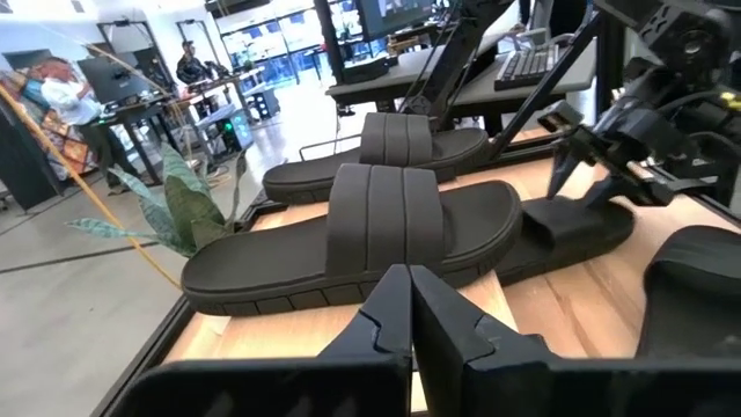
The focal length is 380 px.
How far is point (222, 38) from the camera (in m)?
4.779
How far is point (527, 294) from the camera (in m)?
0.435
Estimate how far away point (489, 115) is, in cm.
101.1
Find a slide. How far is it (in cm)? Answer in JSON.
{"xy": [400, 144], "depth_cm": 39.8}
